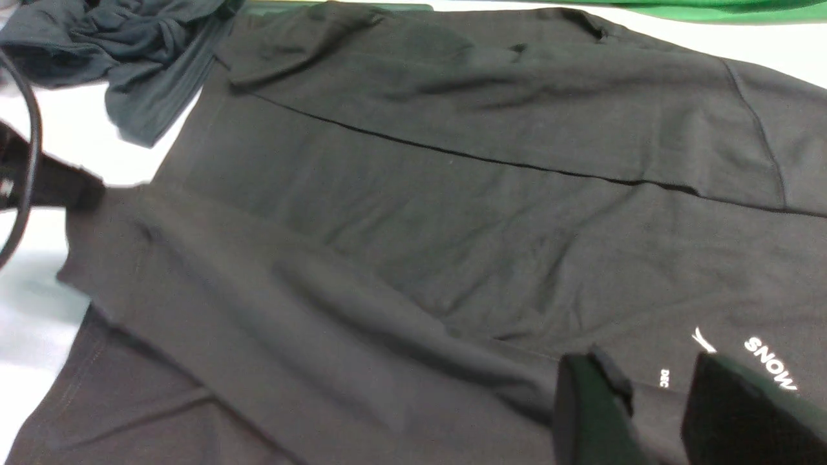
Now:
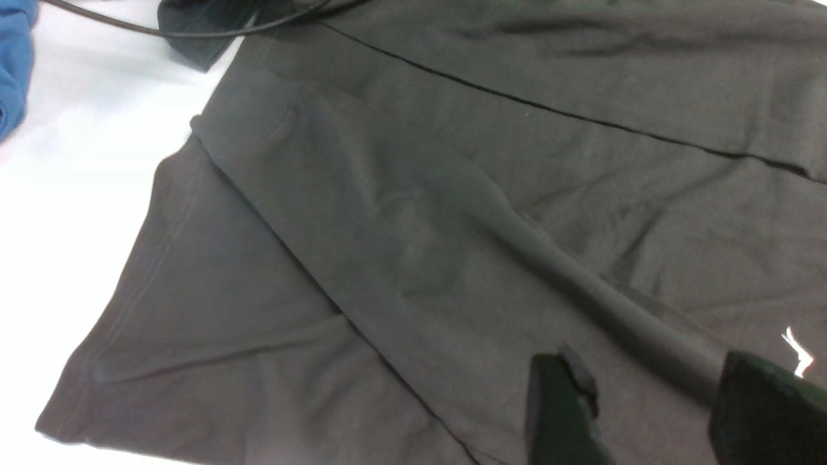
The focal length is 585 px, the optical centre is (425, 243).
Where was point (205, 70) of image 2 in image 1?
[151, 145]
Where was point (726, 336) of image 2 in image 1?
[643, 341]
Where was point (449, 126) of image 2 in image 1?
[381, 178]
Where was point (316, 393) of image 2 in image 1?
[268, 436]
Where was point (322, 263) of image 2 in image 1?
[268, 312]
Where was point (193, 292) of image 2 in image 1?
[144, 352]
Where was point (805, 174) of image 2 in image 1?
[695, 193]
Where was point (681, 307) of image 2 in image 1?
[600, 318]
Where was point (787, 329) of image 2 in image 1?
[696, 330]
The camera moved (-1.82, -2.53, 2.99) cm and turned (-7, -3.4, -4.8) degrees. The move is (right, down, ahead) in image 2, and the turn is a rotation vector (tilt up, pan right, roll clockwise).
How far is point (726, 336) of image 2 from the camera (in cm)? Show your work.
In image 1: (643, 341)
Lens distortion: small
Without the rotation = (643, 341) rotated by (7, 3.4, 4.8) degrees = (674, 290)
Disparity in x = 674 − 726 = -52 px
Pixels from centre = 674 − 425 = 249 px
Depth = (focal length × move right − pixels from centre × move ahead) / disparity = (585 × (-1.82) − 249 × 2.99) / (-52) = (-1064.7 − 744.51) / (-52) = -1809.21 / (-52) = 34.8 cm
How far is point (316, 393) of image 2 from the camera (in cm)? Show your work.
In image 1: (268, 436)
Lens distortion: small
Without the rotation = (268, 436) rotated by (7, 3.4, 4.8) degrees = (297, 346)
Disparity in y = 346 − 393 = -47 px
Pixels from centre = 346 − 243 = 103 px
Depth = (focal length × move down − pixels from centre × move ahead) / disparity = (585 × (-2.53) − 103 × 2.99) / (-47) = (-1480.05 − 307.97) / (-47) = -1788.02 / (-47) = 38.0 cm
